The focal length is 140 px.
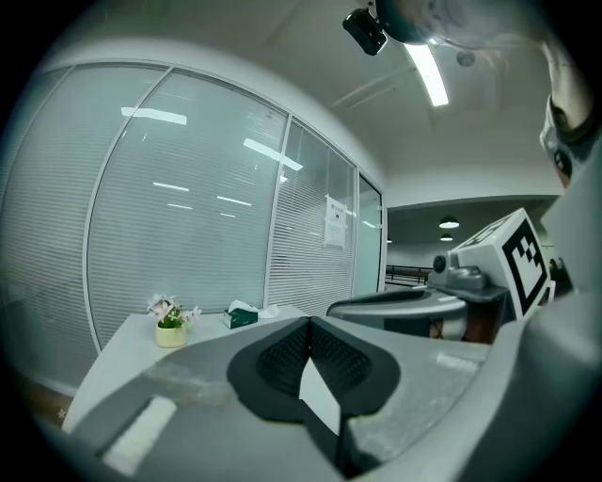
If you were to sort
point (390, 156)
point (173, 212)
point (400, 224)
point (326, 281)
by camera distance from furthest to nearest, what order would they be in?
point (400, 224) > point (390, 156) > point (326, 281) > point (173, 212)

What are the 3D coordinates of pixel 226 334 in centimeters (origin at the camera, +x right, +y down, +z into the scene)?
(-33.0, 39.6, 50.7)

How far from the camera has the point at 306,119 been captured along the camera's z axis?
1.113m

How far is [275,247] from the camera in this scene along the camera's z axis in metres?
0.935

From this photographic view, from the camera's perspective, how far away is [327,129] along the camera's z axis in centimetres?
130.3

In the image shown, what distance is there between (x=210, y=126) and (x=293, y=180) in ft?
2.249

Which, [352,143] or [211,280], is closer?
[211,280]

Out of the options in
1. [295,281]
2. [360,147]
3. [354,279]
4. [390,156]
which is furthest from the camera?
[390,156]

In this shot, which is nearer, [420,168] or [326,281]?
[326,281]

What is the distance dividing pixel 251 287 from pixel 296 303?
1.273ft

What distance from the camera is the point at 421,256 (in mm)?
3549

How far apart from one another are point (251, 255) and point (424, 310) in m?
0.865

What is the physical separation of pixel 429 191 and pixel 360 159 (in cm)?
114.7

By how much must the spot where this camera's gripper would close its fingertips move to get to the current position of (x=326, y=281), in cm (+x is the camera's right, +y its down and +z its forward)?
(20.9, 29.1, 113.8)

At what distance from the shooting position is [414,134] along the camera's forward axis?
178.7cm

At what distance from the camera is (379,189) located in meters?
2.009

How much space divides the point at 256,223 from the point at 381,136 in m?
2.841

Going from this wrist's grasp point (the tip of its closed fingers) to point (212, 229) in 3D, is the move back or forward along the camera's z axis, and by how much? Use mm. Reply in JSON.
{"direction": "forward", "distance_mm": 587}

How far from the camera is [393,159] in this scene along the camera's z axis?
2114 mm

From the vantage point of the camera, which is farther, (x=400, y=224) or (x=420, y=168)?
(x=400, y=224)

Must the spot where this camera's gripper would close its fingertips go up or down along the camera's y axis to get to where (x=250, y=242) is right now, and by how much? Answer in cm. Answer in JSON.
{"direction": "up", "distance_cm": 5.7}

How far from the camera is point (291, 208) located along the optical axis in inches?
40.11

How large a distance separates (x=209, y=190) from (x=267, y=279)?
2.079ft

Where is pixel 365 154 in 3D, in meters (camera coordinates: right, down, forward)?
(0.918, -1.294, 1.790)

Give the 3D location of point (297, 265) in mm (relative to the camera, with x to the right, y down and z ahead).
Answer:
(-38, 172, 1050)

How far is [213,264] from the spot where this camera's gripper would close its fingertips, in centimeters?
77.4

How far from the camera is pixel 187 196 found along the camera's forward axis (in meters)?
0.607
